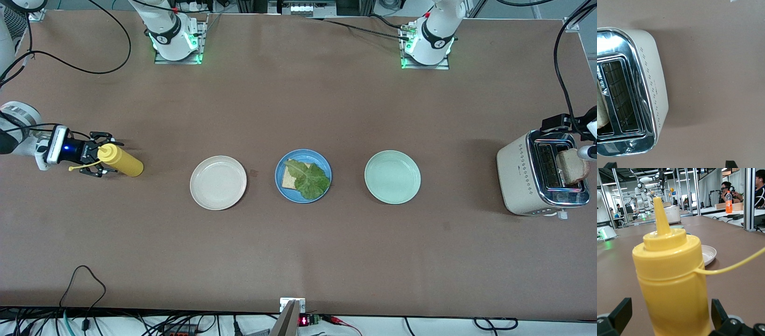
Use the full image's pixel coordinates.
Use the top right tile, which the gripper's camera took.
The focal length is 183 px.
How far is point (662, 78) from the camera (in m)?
0.458
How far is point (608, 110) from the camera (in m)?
0.343
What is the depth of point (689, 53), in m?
0.482
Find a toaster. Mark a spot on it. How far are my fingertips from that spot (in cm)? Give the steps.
Where the fingertips would meet: at (672, 165), depth ≈ 16.4 cm
Toaster: at (640, 80), depth ≈ 32.1 cm
Ahead = object depth − fingertip depth = 32.1 − 16.4 = 15.7 cm
Right of the fingertips ≈ -6.7 cm
Down from the fingertips ≈ -9.0 cm
Distance = √(ahead² + right² + down²) = √(15.7² + (-6.7)² + (-9.0)²) = 19.3 cm
